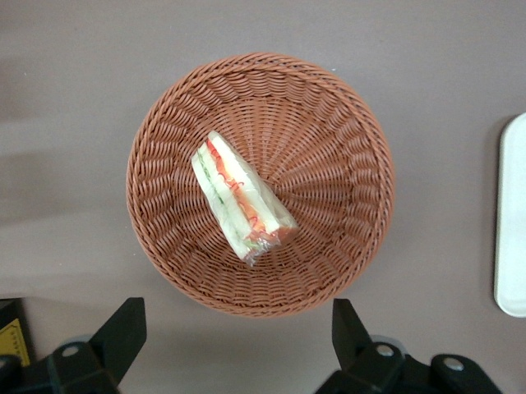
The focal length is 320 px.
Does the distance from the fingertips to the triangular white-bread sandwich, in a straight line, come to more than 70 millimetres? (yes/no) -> yes
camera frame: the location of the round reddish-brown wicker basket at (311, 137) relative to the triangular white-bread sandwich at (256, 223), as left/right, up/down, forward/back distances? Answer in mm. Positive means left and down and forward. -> -61, -94, +90
